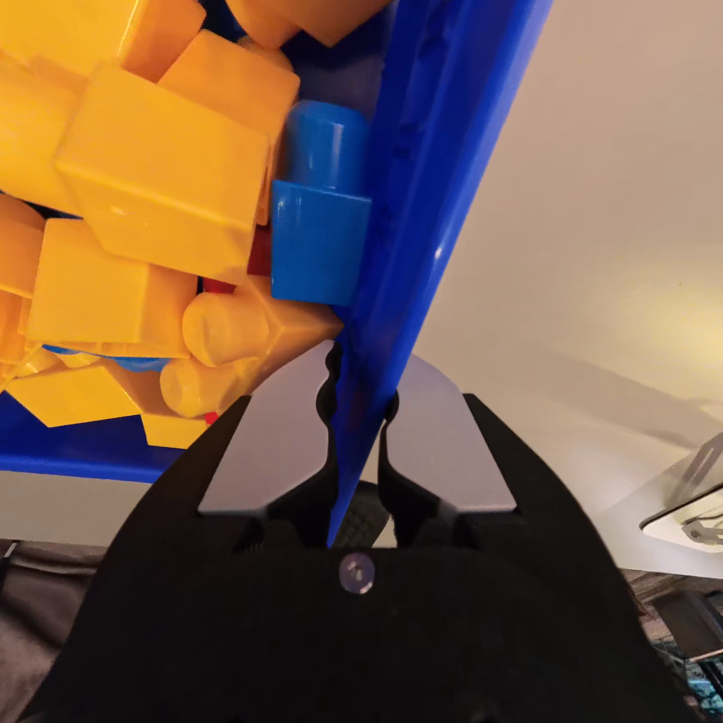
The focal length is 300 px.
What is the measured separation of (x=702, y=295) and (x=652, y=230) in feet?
0.227

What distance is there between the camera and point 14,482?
0.918ft

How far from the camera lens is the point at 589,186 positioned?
0.154m

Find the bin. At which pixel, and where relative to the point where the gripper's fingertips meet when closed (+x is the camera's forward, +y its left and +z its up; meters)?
(422, 196), offset (-0.064, -0.018, 0.038)

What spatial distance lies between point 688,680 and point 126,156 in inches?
245.26

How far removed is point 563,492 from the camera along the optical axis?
0.067m

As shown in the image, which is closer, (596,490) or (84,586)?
(596,490)

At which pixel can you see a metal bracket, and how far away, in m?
(706,535), 0.422 m

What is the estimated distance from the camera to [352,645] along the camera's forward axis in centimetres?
4.2

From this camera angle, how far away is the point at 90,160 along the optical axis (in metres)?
0.074

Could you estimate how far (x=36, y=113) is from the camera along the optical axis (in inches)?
3.07

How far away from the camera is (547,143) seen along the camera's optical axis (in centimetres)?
14.2

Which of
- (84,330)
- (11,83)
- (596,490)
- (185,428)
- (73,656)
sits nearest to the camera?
(73,656)

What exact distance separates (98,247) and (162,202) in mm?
41

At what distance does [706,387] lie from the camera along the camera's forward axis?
9.59 inches

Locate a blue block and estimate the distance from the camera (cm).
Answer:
(317, 242), 10.8 cm

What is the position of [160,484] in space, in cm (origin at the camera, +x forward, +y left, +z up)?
(6.9, 4.5, -2.8)

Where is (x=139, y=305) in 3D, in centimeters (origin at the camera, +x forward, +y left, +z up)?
(10.6, 7.8, 2.0)

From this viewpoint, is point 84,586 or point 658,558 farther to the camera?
point 658,558
